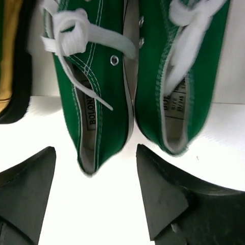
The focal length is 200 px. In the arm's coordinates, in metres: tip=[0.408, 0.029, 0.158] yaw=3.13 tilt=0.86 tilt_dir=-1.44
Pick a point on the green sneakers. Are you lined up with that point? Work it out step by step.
Green sneakers: at (91, 76)
Where the gripper would land, going straight down: (97, 148)
Error right in the picture: about -0.002 m
Error up in the picture: about 0.054 m
Picture right, in the arm's axes = (cos(yaw), sin(yaw)) = (cos(3.13), sin(3.13)) = (-1.000, 0.012)
Picture up, in the arm's axes = (-sin(yaw), cos(yaw)) = (-0.012, -1.000)
Move = error right * picture right + error up * picture up = -0.002 * (-1.000, 0.012) + 0.054 * (-0.012, -1.000) = (0.001, -0.054) m
New position = tip + move = (0.408, 0.029) + (0.001, -0.054) = (0.409, -0.025) m
Length of the move = sqrt(0.001^2 + (-0.054)^2) = 0.054 m
Lined up (within 0.02 m)? 0.054 >= 0.02, so no
